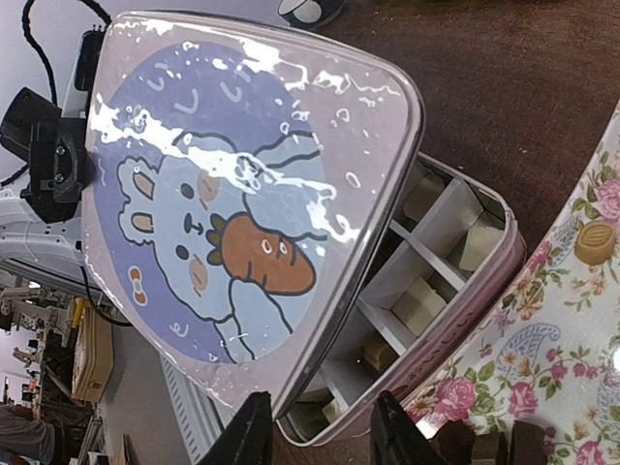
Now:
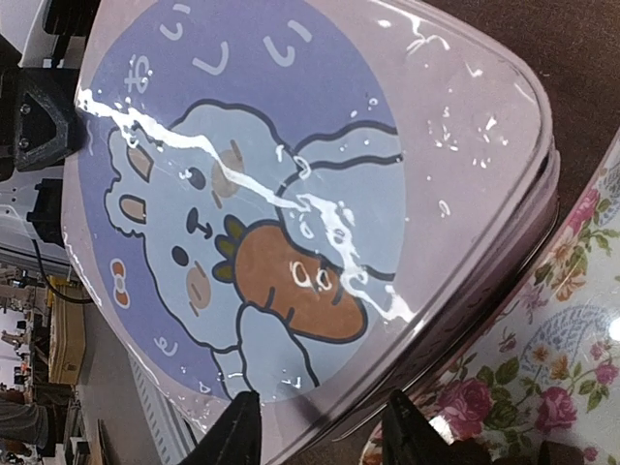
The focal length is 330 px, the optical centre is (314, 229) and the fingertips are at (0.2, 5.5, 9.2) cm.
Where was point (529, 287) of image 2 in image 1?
[498, 310]
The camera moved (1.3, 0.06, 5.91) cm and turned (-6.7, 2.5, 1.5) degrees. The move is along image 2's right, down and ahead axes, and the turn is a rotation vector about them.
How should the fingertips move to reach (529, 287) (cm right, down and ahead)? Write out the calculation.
Same point in image 1: (498, 310)
Lens distortion: significant, but it mostly cancels in the depth
Corrected for the turn = (498, 310) rotated by (6.7, -2.5, -1.5) degrees = (478, 264)
Disparity in x = 478 − 529 = -51 px
Pixels from centre = 478 − 314 = 164 px
Depth = (focal length × move right − pixels from centre × move ahead) / disparity = (330 × 1.3 − 164 × 5.91) / (-51) = (429 − 969.24) / (-51) = -540.24 / (-51) = 10.6 cm
Right of the camera ≈ 8.2 cm
Down from the camera ≈ 2.2 cm
Offset = (right, down, depth) − fingertips = (8.2, 2.2, 10.6) − (0.2, 5.5, 9.2) = (8.0, -3.3, 1.4) cm
Would the fingertips close on that exact spot? no
